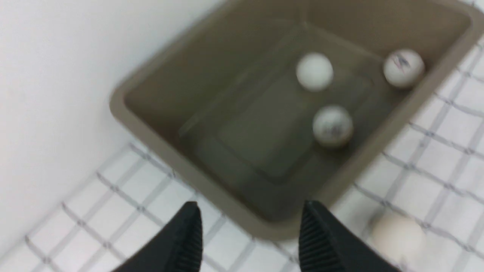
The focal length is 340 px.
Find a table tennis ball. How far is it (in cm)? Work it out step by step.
Pixel: (315, 67)
Edge pixels: (302, 57), (327, 86)
Span in the image = sqrt((327 - 302)**2 + (86 - 57)**2) = 38 px
Actual span ~ 4.4 cm
Distance = focal length * actual span / span in the image = 340 * 4.4 / 38 = 39.4 cm
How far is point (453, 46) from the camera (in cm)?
31.0
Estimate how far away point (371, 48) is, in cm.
41.4
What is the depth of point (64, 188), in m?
0.35
